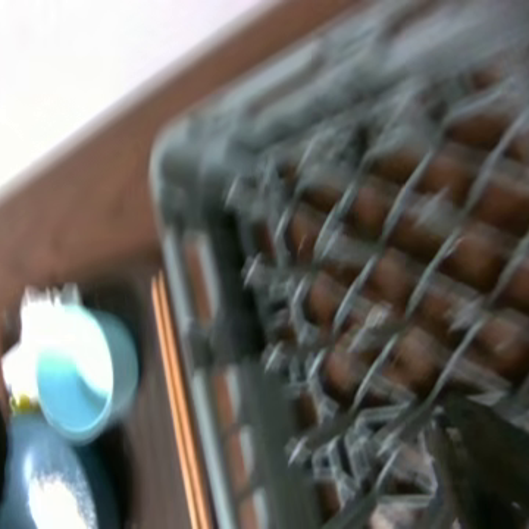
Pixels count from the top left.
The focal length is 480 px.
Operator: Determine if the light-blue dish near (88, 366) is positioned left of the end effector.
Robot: yes
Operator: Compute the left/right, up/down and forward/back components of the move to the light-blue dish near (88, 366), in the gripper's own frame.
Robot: 13.3 cm left; 23.7 cm down; 33.8 cm forward
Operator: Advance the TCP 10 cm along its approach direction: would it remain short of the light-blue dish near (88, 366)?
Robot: yes
